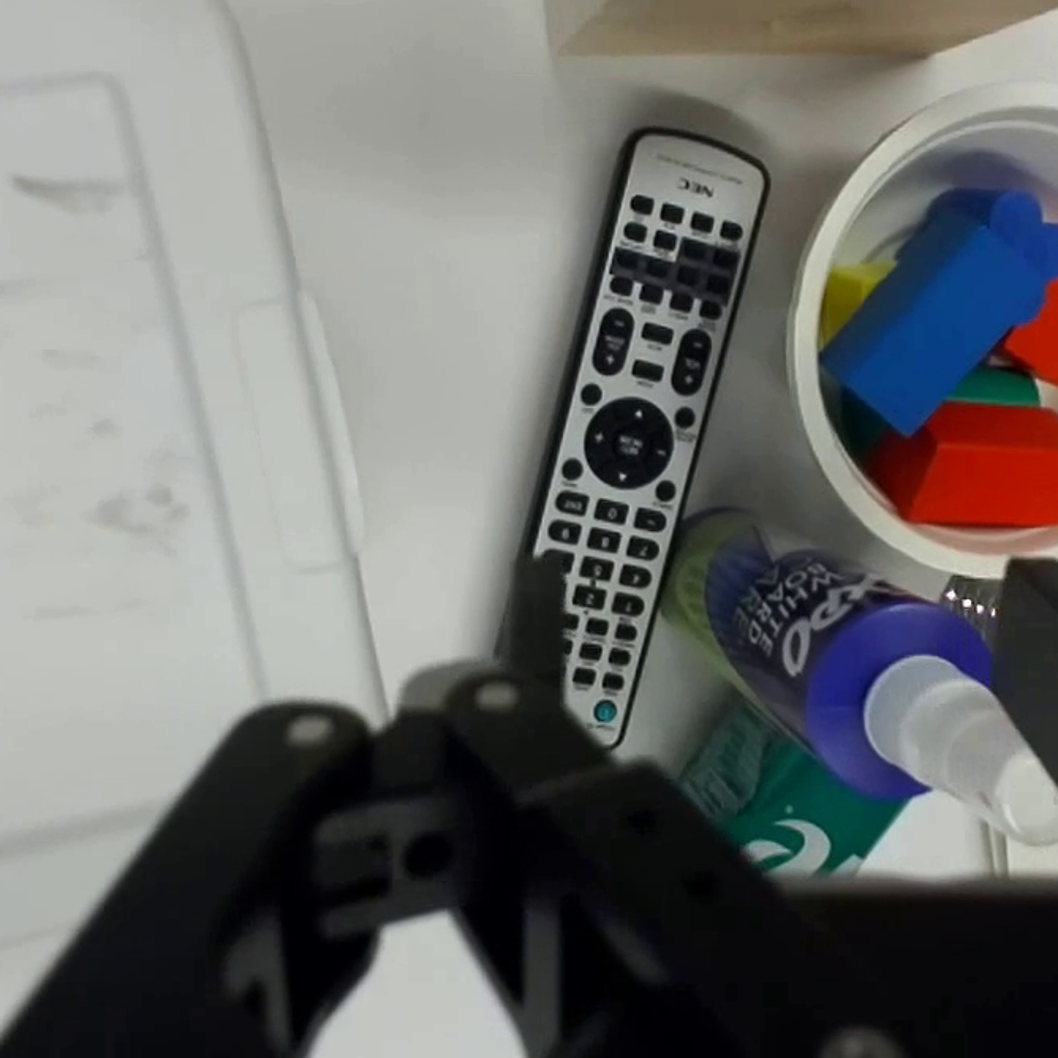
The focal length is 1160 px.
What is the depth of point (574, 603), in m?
0.387
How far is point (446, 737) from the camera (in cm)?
11.9
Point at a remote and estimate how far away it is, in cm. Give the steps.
Position in the image: (690, 190)
Opposite edges: (555, 415), (696, 453)
Size in the image = sqrt((696 - 555)**2 + (453 - 415)**2) = 146 px
Actual size ~ 4.9 cm
Distance from the camera = focal length * actual size / size in the image = 1160 * 4.9 / 146 = 38.9 cm
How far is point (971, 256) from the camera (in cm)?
34.2
